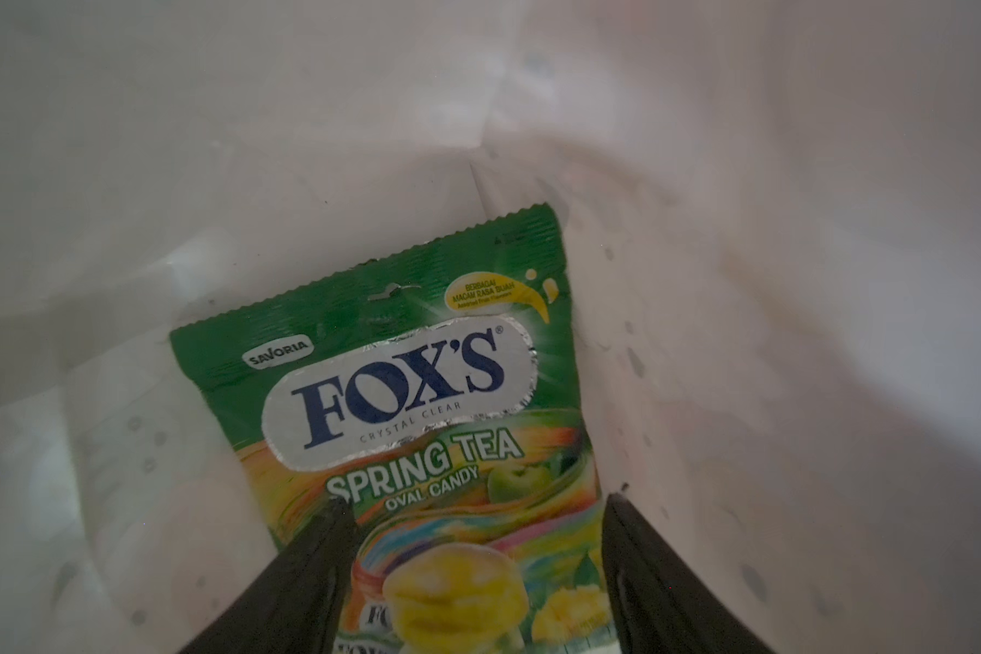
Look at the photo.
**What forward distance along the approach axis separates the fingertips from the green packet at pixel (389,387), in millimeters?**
Looks like 43 mm.

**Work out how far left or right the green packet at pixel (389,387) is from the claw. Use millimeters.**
Looks like 28 mm to the left.

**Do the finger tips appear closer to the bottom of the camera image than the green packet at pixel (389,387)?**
Yes.

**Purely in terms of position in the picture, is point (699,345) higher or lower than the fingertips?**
In the picture, point (699,345) appears higher than the fingertips.

